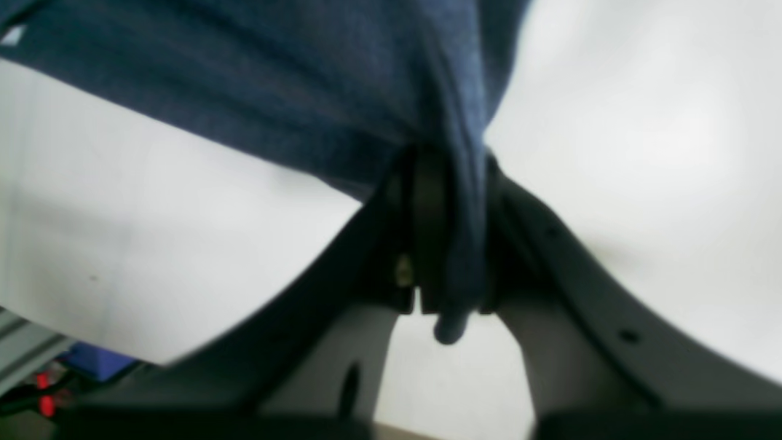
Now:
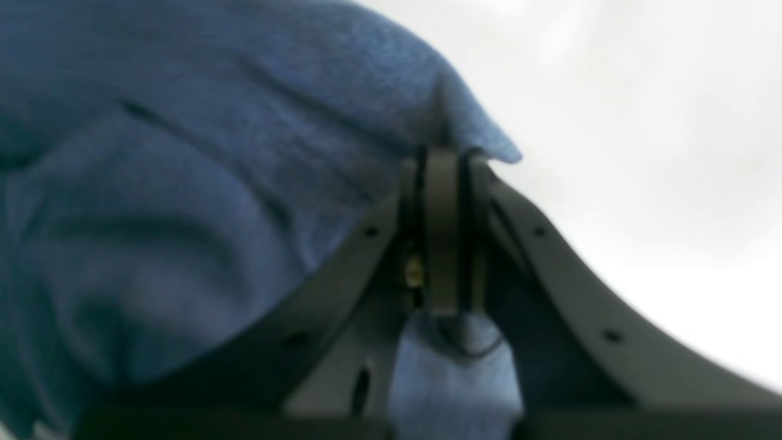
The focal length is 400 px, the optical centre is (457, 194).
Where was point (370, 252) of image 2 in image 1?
on the gripper
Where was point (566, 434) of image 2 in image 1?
on the gripper
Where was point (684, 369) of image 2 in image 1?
on the gripper
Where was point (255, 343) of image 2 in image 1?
on the gripper
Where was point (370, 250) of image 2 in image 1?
on the gripper
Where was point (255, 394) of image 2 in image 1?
on the gripper
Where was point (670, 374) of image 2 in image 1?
on the gripper
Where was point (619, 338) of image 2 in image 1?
on the gripper
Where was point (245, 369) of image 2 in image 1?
on the gripper
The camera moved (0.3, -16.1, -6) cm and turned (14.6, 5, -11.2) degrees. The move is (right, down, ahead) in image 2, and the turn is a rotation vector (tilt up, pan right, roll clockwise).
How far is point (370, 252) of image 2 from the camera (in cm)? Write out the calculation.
In image 1: it moves with the camera, so can't triangulate
Estimated depth ≈ 7.8 cm
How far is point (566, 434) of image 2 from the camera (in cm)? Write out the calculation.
In image 1: it moves with the camera, so can't triangulate
Estimated depth ≈ 4.0 cm
